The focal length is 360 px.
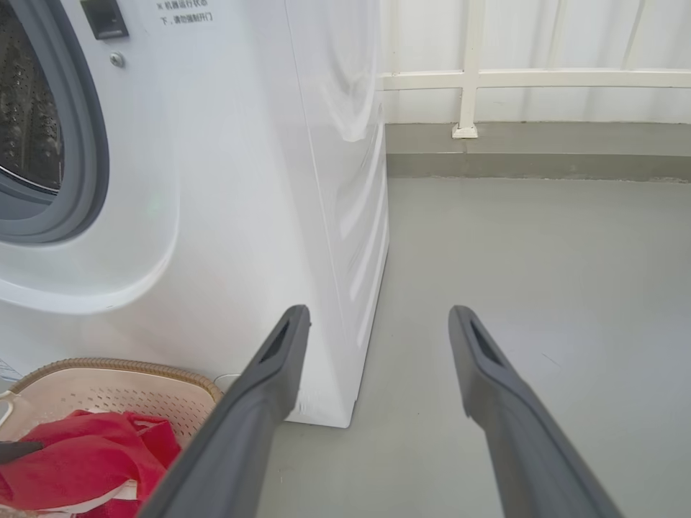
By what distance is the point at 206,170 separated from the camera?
0.823 feet

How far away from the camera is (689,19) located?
871 millimetres

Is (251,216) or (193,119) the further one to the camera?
(251,216)

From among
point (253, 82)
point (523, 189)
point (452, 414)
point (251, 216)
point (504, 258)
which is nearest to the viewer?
point (253, 82)

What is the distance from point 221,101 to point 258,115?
0.91 inches

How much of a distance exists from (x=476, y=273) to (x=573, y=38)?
30.90 inches

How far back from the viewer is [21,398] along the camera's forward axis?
43.5 centimetres

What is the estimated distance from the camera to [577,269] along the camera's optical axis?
2.280 feet

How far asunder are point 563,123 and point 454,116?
1.155ft

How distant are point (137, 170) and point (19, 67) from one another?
0.535 metres

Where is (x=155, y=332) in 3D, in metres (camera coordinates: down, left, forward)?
(0.082, 0.210, 0.394)

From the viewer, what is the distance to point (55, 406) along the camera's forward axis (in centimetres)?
46.6

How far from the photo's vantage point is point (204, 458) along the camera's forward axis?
60 millimetres

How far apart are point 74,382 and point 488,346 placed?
567mm

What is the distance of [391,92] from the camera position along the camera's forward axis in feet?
3.788

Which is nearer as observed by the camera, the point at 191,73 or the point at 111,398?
the point at 191,73

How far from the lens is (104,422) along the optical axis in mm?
404

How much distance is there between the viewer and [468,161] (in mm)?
1020

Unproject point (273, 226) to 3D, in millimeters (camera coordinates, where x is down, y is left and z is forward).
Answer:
(-24, 54, 267)

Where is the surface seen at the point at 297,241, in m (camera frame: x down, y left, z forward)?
(-0.013, 0.037, 0.275)

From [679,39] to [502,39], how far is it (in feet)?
1.538

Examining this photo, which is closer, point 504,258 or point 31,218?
point 31,218

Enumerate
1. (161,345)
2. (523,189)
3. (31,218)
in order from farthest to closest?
(523,189) > (161,345) > (31,218)
